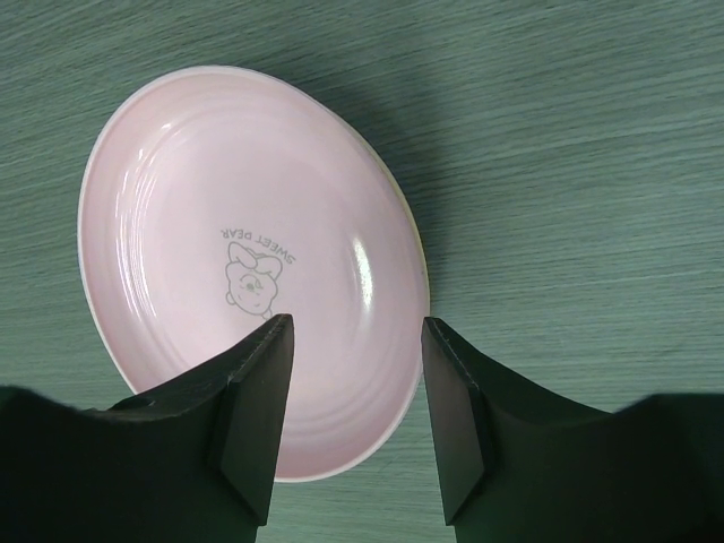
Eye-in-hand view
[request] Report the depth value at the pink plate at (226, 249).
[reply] About 23.6 cm
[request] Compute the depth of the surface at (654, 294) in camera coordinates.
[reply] About 19.7 cm
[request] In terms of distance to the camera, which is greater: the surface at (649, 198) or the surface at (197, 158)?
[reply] The surface at (197, 158)
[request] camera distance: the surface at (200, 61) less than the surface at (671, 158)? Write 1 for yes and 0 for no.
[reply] 0
